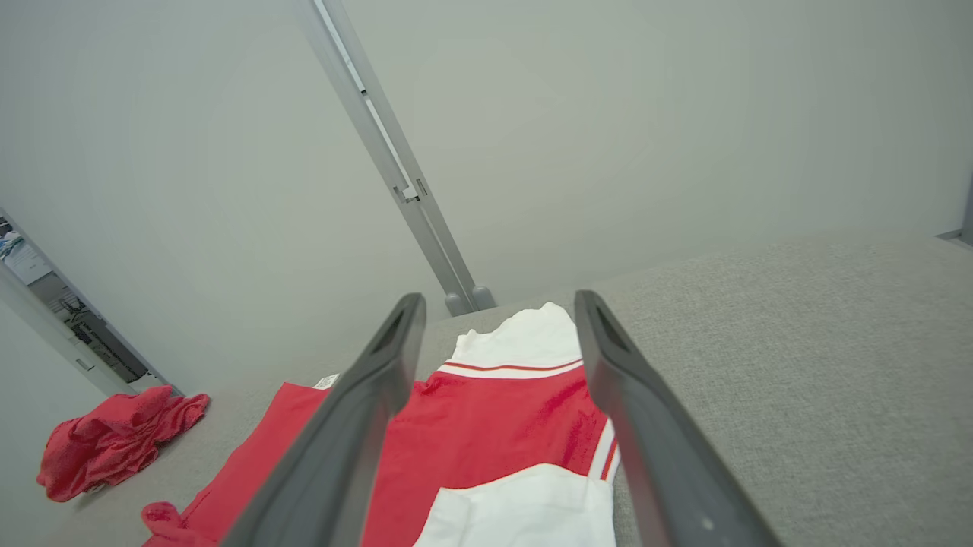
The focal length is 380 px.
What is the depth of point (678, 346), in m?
0.308
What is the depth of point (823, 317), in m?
0.281
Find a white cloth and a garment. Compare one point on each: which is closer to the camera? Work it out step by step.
White cloth: at (542, 507), depth: about 21.8 cm
Garment: at (103, 445), depth: about 45.4 cm
Comparison: 21.8 < 45.4
Closer: white cloth
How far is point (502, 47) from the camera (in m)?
0.605
